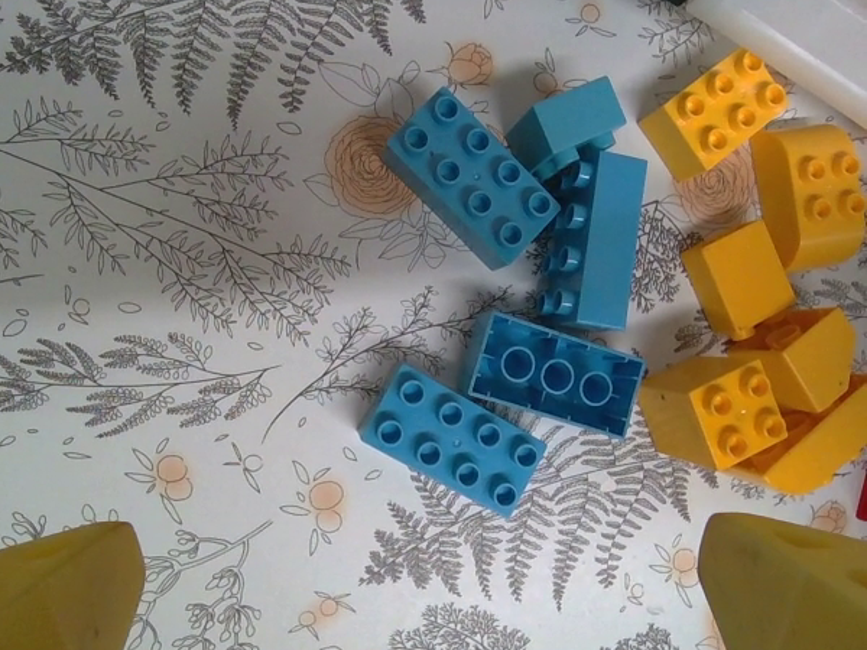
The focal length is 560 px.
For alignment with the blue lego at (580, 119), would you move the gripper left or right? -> right
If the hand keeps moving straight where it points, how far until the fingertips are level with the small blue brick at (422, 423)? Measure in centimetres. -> 10.0
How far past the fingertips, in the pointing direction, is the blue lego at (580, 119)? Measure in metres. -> 0.146
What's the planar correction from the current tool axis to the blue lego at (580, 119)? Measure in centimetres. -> right: 5.9, up: 5.5
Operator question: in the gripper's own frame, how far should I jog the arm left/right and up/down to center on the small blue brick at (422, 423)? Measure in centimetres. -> right: 0.3, down: 4.5
